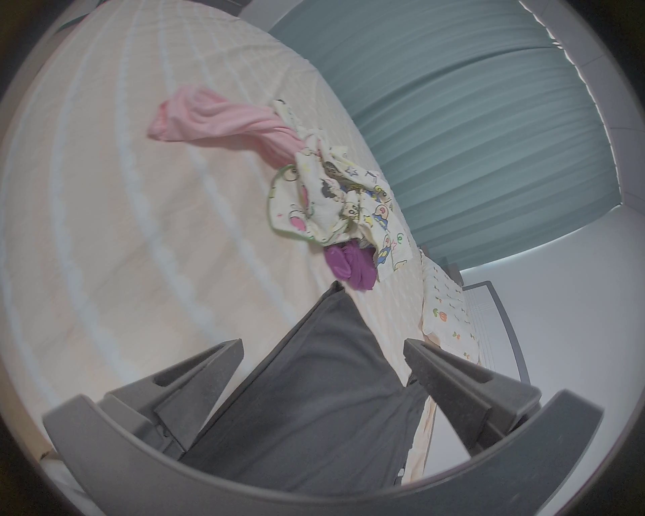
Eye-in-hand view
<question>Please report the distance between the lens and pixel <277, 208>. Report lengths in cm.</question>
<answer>22.5 centimeters.</answer>
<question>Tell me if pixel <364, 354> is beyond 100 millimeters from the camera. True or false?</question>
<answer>True.</answer>
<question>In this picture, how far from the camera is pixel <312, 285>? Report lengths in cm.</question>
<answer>24.2 centimeters.</answer>
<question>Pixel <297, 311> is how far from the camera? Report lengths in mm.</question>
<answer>208 millimeters.</answer>
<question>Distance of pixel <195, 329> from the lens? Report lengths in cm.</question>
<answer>12.1 centimeters.</answer>
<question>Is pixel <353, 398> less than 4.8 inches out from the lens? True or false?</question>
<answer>False.</answer>
